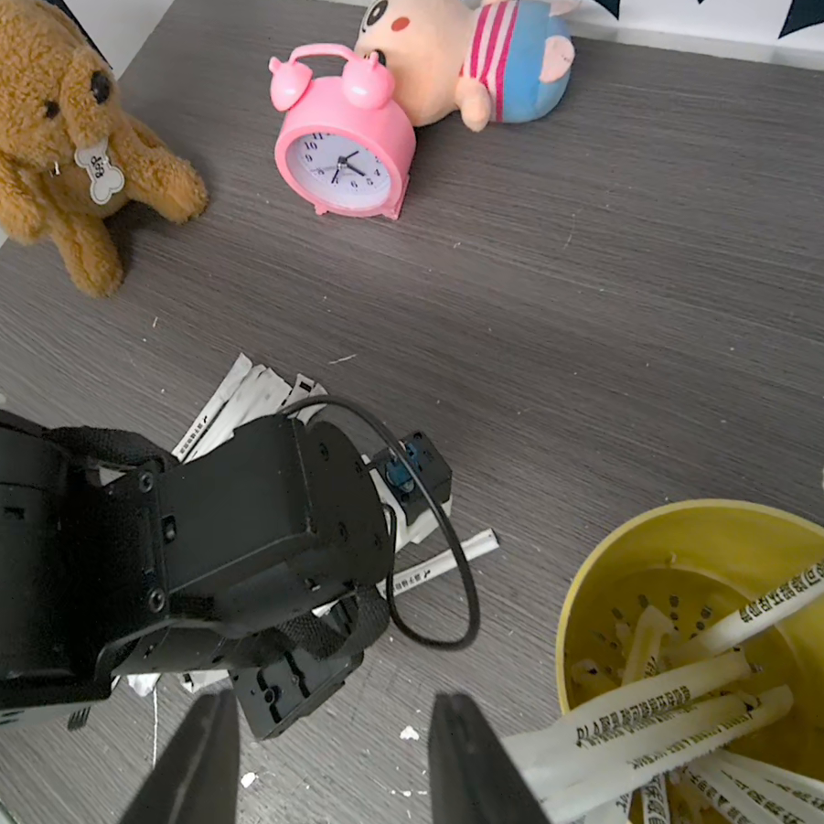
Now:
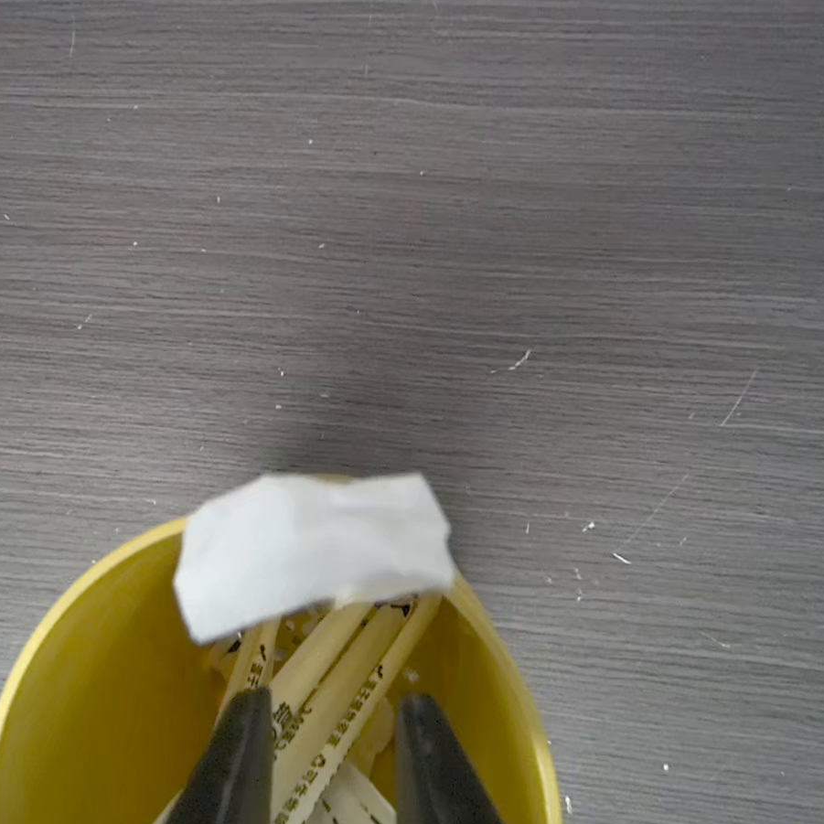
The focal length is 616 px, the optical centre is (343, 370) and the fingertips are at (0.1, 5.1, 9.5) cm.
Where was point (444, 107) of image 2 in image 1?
out of view
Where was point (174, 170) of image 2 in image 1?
[618, 336]
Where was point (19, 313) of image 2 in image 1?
[478, 389]
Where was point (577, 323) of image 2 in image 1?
out of view
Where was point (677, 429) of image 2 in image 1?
out of view
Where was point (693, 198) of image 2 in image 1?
out of view
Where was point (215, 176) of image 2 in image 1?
[648, 349]
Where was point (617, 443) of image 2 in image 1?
out of view
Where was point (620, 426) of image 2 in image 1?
out of view
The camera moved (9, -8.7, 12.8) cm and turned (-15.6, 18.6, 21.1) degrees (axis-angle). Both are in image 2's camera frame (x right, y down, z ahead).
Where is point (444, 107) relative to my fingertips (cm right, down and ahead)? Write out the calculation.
Same point in image 1: out of view, so can't triangulate
Estimated depth ≈ 28.5 cm
Right of the camera ≈ 4.7 cm
Down from the camera ≈ -11.4 cm
From the fingertips = (right, down, depth) - fingertips = (4.7, -11.4, 28.5) - (0.1, 5.1, 9.5) = (4.6, -16.5, 19.0) cm
Between the fingers? no
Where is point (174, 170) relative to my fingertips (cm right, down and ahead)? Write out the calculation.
Same point in image 1: (618, 336)
Lens distortion: small
Without the rotation = (618, 336) rotated by (15.6, -18.6, -21.1) degrees = (355, 111)
Shift in x = 355 - 174 = 181 px
Pixels from centre = 355 - 343 = 12 px
Depth = (focal length * move right - pixels from centre * move ahead) / shift = (616 * 9 - 12 * 12.8) / 181 = (5544 - 153.6) / 181 = 5390.4 / 181 = 29.8 cm
Right of the camera ≈ -8.2 cm
Down from the camera ≈ -9.0 cm
From the fingertips = (right, down, depth) - fingertips = (-8.2, -9.0, 29.8) - (0.1, 5.1, 9.5) = (-8.3, -14.1, 20.3) cm
Between the fingers? no
